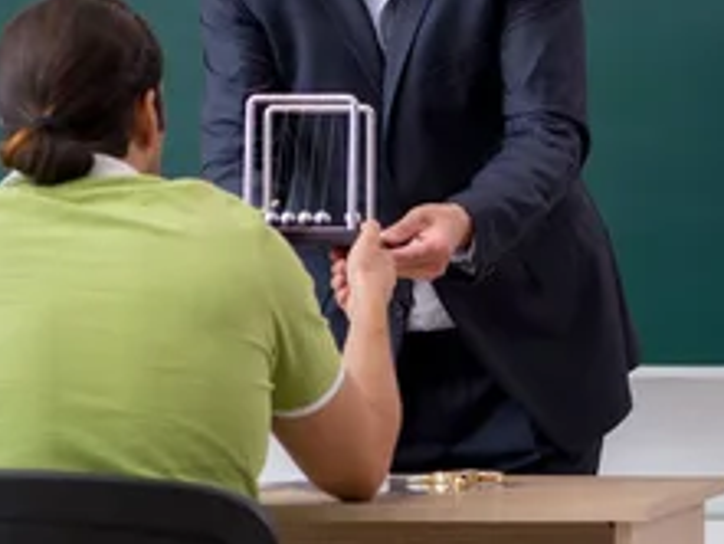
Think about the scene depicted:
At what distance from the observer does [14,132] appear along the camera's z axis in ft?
13.3

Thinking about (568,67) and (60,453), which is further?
(568,67)

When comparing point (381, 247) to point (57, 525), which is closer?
point (57, 525)

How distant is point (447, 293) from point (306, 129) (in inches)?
12.0

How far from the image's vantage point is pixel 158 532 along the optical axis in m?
3.65

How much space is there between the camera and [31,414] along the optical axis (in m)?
3.91

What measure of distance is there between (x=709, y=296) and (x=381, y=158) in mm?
2550

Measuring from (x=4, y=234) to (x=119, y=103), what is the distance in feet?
0.61

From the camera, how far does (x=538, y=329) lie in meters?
5.20

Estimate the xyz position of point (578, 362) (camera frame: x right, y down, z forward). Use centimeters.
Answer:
(25, 10, 526)

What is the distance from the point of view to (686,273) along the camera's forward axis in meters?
7.71

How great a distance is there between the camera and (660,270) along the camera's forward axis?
7714mm

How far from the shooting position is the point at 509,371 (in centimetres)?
514

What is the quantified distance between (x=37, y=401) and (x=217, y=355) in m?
0.16

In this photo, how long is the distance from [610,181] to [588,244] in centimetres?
243

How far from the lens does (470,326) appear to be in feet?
16.7

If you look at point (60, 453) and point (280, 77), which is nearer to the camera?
point (60, 453)

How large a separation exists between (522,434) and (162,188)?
4.35 feet

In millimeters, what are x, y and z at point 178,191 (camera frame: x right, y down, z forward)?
(-157, -69, 3986)

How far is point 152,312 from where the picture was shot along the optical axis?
3900 millimetres

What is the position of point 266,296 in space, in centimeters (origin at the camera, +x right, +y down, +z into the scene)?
(-8, 2, 401)
